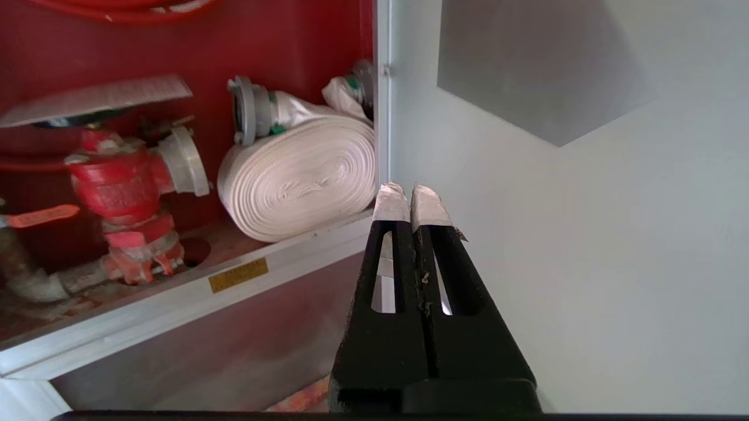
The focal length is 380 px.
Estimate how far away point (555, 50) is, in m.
0.293
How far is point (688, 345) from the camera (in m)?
0.258
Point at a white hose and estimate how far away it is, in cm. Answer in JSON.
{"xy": [297, 179], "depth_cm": 63.7}
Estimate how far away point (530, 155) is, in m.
0.348
